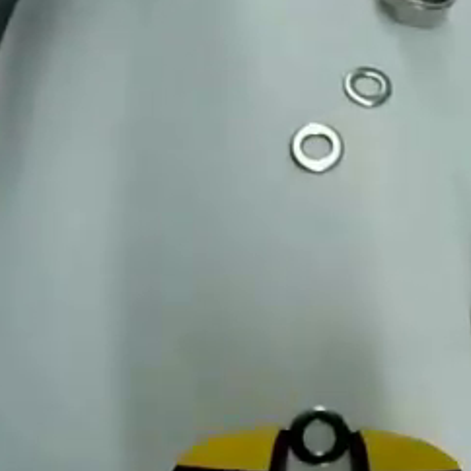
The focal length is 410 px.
The small metal washer @ (314, 131) less wide than 4.3 centimetres?

Yes.

